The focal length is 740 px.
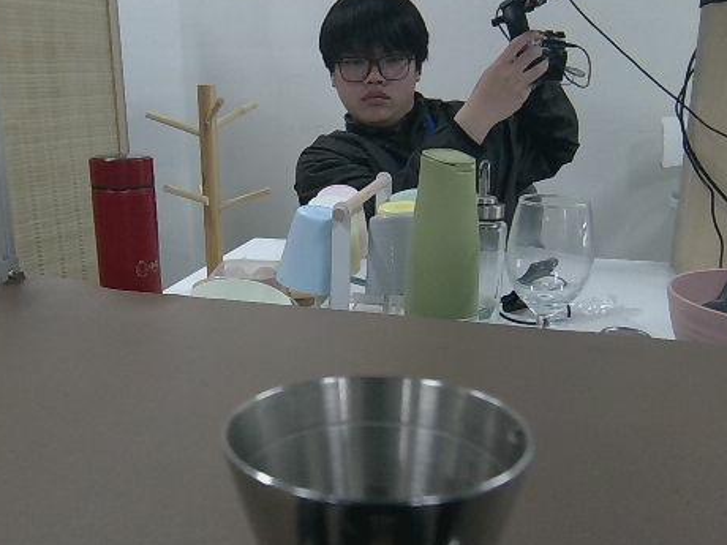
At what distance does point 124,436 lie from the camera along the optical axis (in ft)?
1.377

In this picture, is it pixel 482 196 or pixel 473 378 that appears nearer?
pixel 473 378

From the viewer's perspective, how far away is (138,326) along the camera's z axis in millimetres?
600

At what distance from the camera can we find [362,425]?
0.212 metres

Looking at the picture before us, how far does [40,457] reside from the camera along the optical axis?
0.393 m

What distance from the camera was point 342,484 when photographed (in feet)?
0.677

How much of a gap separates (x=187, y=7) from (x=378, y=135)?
1466 mm

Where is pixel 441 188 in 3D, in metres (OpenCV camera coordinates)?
(0.068, -0.074, 0.656)

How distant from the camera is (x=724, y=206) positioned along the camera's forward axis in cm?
110.4

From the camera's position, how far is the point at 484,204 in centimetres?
81.7

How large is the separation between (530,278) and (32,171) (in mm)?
1273

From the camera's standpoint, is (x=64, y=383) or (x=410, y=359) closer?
(x=64, y=383)

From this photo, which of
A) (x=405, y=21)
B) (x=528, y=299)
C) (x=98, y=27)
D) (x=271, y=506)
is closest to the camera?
(x=271, y=506)

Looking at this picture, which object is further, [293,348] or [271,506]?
[293,348]

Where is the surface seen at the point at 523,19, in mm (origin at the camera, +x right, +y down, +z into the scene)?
(261, -414, 1237)

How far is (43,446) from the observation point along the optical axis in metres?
0.404

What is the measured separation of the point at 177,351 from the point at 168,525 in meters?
0.223

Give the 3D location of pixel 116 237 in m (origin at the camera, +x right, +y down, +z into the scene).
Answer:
(-0.245, -0.035, 0.715)

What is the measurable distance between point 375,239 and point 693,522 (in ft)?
1.509

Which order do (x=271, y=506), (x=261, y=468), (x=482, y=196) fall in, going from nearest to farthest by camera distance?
(x=271, y=506) → (x=261, y=468) → (x=482, y=196)

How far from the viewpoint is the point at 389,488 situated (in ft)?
0.678

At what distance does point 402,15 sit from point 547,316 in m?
0.756

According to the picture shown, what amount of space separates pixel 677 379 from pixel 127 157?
1.716 ft
